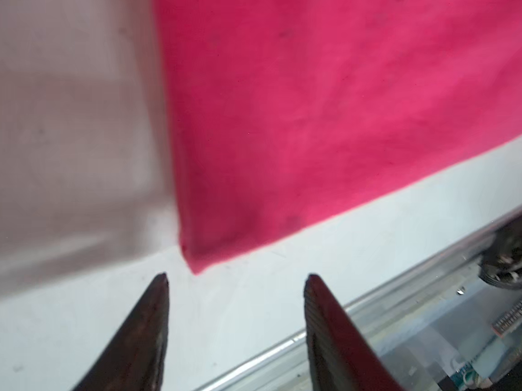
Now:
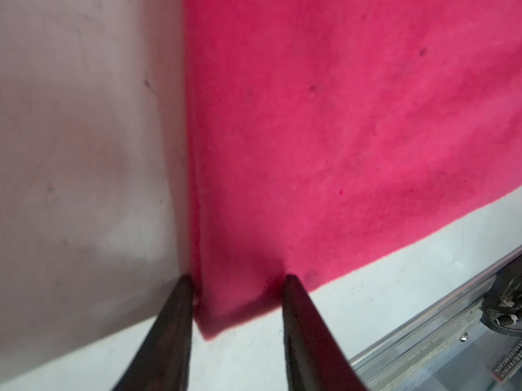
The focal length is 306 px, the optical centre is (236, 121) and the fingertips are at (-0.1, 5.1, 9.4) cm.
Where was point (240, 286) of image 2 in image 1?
[222, 225]
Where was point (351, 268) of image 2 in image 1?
[332, 213]
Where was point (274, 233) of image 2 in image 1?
[253, 177]
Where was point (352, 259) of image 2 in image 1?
[332, 205]
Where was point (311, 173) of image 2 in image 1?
[288, 120]
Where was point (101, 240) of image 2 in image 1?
[93, 179]
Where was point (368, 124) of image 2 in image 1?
[345, 73]
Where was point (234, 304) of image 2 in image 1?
[217, 241]
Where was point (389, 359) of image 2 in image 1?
[384, 308]
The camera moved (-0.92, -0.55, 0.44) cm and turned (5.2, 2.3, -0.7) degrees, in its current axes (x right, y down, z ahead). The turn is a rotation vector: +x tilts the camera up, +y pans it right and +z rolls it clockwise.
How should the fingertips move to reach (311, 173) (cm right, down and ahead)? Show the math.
Match in image 1: (288, 120)
Lens distortion: small
Corrected for the turn = (288, 120) rotated by (-5.2, -2.3, 0.7) degrees = (275, 148)
Parallax in x = 275 - 311 = -36 px
Pixels from centre = 275 - 236 = 39 px
Depth = (focal length · move right - pixels from centre · move ahead) / parallax = (306 · (-0.92) - 39 · 0.44) / (-36) = (-281.52 - 17.16) / (-36) = -298.68 / (-36) = 8.3 cm
Right of the camera = (x - centre x) · depth / focal length = (311 - 236) · 8.3 / 306 = 2.0 cm
Down from the camera = (y - centre y) · depth / focal length = (173 - 121) · 8.3 / 306 = 1.4 cm
Offset = (right, down, depth) - fingertips = (2.0, 1.4, 8.3) - (-0.1, 5.1, 9.4) = (2.1, -3.7, -1.1) cm
Is that point where the fingertips would close? no
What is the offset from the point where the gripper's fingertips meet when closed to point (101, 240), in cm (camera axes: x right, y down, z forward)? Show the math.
Match in image 1: (93, 179)
Lens distortion: small, but non-square pixels can throw off triangulation
Estimated depth ≈ 7.5 cm
Right of the camera = (x - centre x) · depth / focal length = (101 - 236) · 7.5 / 306 = -3.3 cm
Down from the camera = (y - centre y) · depth / focal length = (240 - 121) · 7.5 / 306 = 2.9 cm
Offset = (right, down, depth) - fingertips = (-3.3, 2.9, 7.5) - (-0.1, 5.1, 9.4) = (-3.2, -2.2, -1.9) cm
Is that point where the fingertips would close? no
